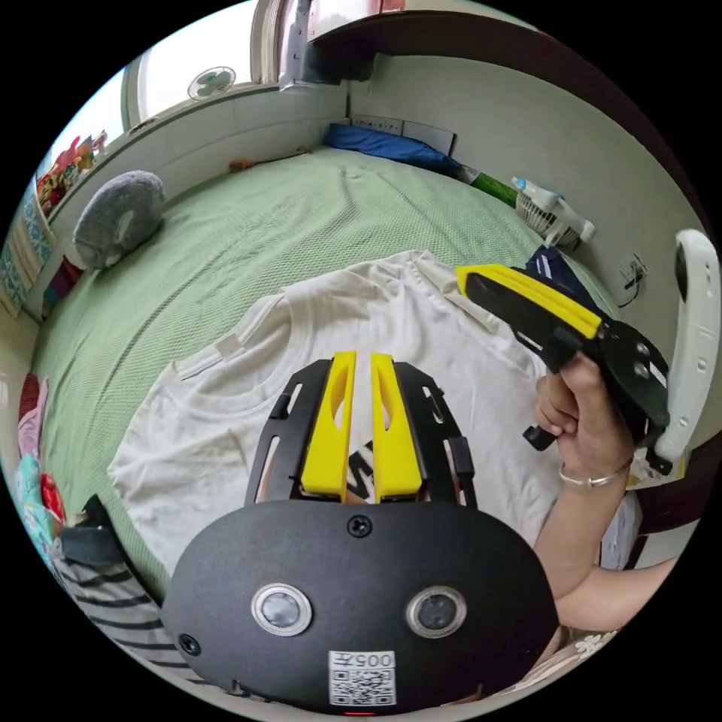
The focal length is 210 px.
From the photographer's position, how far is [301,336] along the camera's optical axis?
291 millimetres

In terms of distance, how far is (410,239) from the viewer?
405mm

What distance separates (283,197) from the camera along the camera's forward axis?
1.729 ft

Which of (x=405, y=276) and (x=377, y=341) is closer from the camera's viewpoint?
(x=377, y=341)

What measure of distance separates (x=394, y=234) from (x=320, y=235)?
0.525 feet

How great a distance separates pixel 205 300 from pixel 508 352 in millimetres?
530

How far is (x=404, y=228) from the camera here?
42.7 centimetres

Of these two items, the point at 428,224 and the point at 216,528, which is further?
the point at 428,224

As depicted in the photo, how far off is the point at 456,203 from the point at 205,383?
0.824m

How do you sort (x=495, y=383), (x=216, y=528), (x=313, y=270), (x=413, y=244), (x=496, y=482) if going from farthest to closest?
(x=413, y=244) → (x=313, y=270) → (x=495, y=383) → (x=496, y=482) → (x=216, y=528)

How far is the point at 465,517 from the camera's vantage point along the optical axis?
0.047 meters

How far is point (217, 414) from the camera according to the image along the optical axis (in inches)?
9.40

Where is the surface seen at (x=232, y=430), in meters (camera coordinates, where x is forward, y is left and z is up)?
(0.235, 0.167, -0.083)

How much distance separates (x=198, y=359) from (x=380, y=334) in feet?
0.905

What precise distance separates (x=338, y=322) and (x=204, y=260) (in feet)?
1.374

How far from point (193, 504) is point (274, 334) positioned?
0.870ft

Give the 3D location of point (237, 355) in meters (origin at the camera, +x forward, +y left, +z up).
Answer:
(0.266, 0.175, 0.015)

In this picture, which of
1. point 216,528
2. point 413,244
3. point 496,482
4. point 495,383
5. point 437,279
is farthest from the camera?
point 413,244

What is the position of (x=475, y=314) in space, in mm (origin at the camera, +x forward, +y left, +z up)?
(295, -173, 79)

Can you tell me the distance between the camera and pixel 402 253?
347 mm

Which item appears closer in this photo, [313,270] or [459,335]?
[459,335]

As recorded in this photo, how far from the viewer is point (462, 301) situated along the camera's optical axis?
299mm

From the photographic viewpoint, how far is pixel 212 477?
208mm
